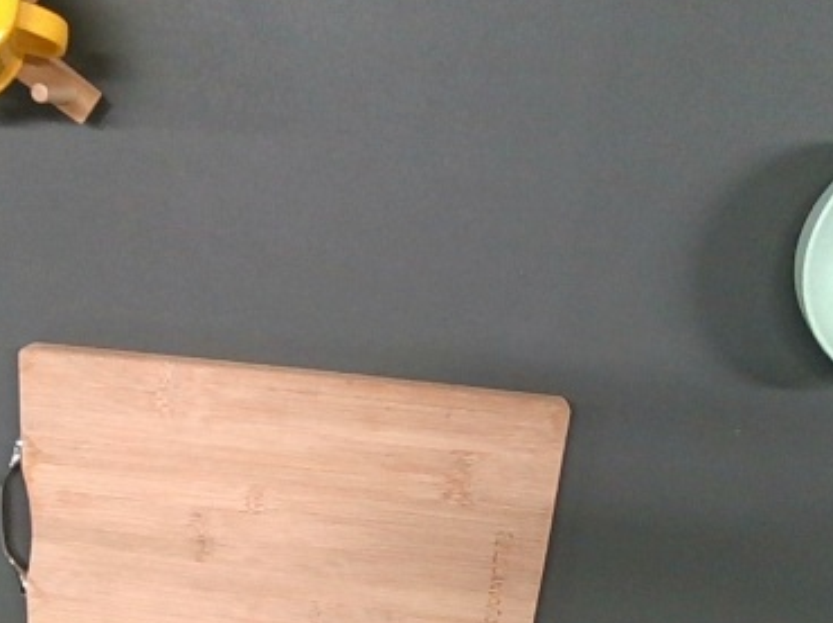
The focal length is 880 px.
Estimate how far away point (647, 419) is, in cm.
51.3
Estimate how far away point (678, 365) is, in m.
0.502
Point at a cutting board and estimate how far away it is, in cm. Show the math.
Pixel: (271, 540)
Edge pixels: (33, 517), (541, 571)
Span in pixels = √((541 - 33)² + (571 - 517)²) = 511 px
Real span ≈ 32.4 cm
Distance = focal length × real span / span in pixels = 880 × 32.4 / 511 = 55.8 cm
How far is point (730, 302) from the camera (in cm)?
48.8
